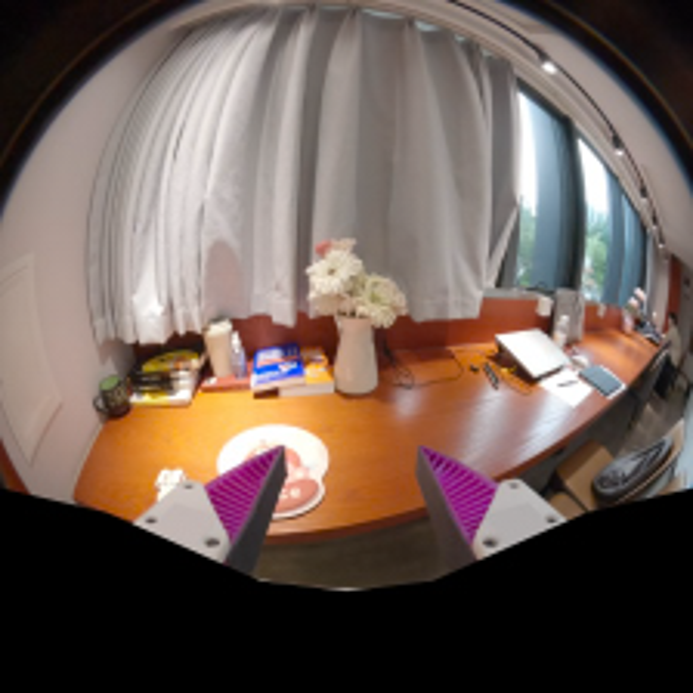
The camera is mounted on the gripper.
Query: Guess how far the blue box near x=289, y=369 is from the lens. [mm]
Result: About 723 millimetres
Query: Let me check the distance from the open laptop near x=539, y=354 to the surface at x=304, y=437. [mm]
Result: About 893 millimetres
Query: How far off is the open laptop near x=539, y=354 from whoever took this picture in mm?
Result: About 844 millimetres
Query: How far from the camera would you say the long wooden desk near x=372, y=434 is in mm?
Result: About 585 millimetres
